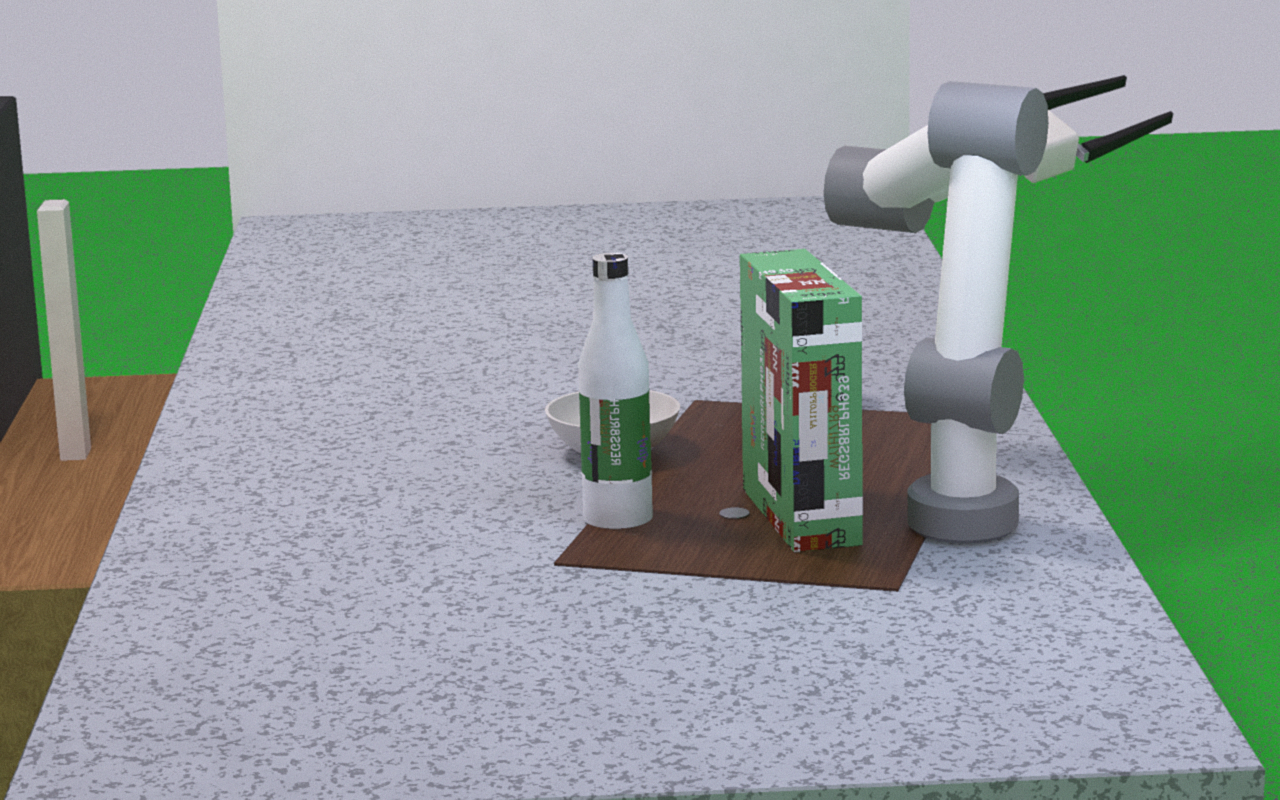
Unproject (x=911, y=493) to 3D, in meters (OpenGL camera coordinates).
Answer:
(0.229, -0.079, -2.282)

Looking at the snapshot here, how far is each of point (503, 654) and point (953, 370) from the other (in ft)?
1.50

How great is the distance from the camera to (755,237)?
3309mm

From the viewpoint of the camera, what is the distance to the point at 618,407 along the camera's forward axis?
228.3 centimetres

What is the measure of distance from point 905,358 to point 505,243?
69.6 centimetres

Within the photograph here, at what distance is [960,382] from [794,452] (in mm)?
148

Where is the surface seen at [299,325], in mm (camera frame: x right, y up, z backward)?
(-374, 82, -2976)

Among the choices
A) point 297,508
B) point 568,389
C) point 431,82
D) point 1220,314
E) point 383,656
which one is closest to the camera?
point 383,656

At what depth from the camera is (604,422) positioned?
228.8cm

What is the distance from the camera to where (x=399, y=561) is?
2.26 metres

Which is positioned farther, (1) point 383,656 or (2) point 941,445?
(2) point 941,445

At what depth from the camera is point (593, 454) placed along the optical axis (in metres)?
2.30

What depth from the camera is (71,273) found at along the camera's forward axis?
3498mm

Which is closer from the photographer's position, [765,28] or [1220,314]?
[765,28]

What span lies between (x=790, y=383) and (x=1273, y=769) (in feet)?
4.51

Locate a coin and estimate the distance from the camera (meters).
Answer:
(734,513), 2.337 meters

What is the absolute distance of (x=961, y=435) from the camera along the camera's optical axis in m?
2.25

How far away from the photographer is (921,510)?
2266mm
